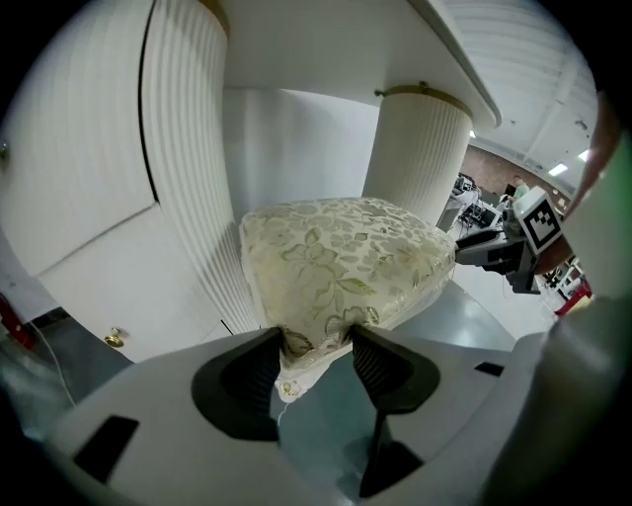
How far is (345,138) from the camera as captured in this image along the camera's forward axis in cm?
49.6

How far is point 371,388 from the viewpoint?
67 mm

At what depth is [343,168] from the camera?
0.581 metres

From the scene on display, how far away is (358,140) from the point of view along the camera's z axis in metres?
0.511

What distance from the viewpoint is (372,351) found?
7.0 centimetres

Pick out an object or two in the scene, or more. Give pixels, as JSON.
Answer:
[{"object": "stool", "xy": [347, 261]}]

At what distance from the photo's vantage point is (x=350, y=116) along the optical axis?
43.7 cm

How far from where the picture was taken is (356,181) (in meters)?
0.654

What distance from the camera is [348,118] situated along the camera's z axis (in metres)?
0.440
